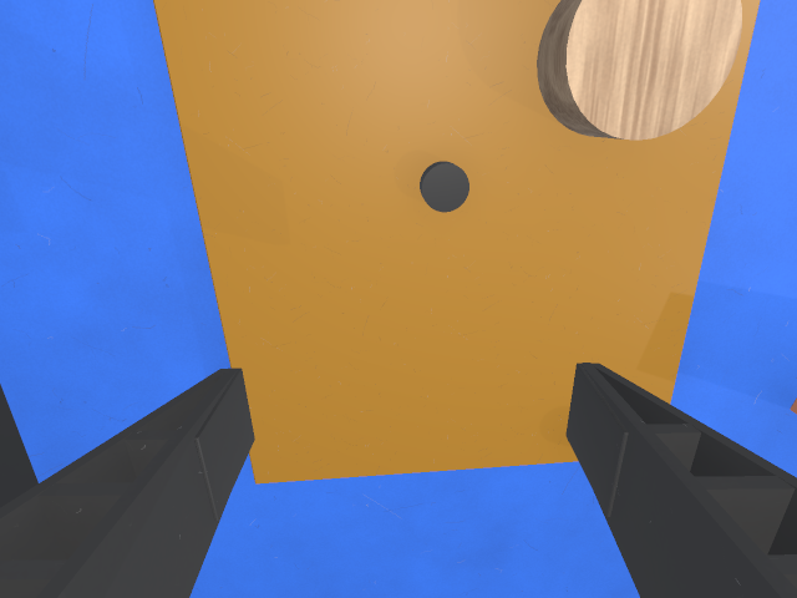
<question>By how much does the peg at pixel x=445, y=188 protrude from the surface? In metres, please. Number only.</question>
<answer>0.006</answer>
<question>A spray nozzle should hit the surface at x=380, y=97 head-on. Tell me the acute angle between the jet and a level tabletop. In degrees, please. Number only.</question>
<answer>90</answer>
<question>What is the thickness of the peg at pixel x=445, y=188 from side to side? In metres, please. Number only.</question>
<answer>0.013</answer>
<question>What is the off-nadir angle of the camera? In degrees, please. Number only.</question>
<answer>22</answer>
